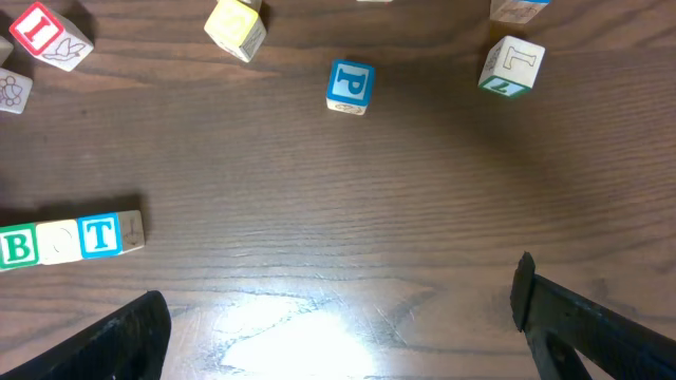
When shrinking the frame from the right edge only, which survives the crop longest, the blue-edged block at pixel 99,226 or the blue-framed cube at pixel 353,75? the blue-edged block
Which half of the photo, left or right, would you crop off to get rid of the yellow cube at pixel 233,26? left
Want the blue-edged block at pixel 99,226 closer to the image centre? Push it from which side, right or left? left
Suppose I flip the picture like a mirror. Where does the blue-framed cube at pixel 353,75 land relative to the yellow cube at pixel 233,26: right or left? left
